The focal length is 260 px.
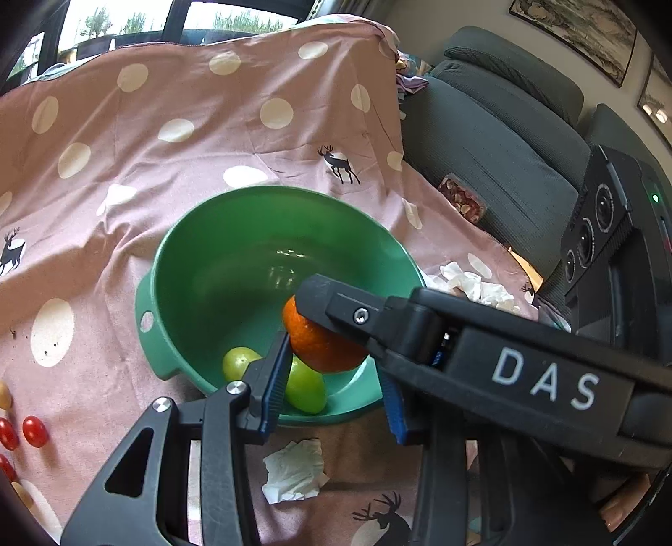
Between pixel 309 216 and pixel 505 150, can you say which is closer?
pixel 309 216

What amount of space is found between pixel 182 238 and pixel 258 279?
90 millimetres

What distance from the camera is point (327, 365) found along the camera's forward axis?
10.9cm

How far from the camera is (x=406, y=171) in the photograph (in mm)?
578

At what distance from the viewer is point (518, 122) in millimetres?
549

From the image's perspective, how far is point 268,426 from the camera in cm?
6.9

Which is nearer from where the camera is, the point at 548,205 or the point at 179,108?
the point at 179,108

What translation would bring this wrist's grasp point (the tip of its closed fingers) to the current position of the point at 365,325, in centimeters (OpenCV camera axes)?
(0.9, -1.9, -5.0)

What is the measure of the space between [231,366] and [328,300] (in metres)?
0.108

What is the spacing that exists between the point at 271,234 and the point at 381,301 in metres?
0.197

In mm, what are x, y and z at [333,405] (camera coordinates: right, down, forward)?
(-3, 102, 182)

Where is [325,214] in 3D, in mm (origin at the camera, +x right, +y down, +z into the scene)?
(-11, -61, 257)

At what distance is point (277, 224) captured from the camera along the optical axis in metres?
0.252

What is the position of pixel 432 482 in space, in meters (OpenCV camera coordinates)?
(0.023, 0.050, 0.044)

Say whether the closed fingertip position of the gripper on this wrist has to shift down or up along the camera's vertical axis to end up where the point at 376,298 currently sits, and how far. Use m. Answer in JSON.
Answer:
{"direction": "up", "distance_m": 0.027}

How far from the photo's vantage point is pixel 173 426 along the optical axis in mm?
59

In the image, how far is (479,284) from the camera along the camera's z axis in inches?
13.80

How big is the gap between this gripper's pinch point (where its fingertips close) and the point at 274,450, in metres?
0.105

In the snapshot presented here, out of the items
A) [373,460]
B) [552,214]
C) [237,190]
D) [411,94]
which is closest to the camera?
[373,460]

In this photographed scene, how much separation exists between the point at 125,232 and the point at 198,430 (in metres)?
0.223

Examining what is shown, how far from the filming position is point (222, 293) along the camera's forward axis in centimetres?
21.7

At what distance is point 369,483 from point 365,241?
8.79 inches

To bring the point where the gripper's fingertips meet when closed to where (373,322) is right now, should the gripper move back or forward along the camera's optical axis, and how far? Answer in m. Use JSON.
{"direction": "back", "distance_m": 0.052}

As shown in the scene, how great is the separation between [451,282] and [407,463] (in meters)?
0.267

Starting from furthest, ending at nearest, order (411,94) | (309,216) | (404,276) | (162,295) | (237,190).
(411,94) > (309,216) > (404,276) > (237,190) > (162,295)

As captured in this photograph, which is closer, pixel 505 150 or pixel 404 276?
pixel 404 276

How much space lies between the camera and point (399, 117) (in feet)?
1.794
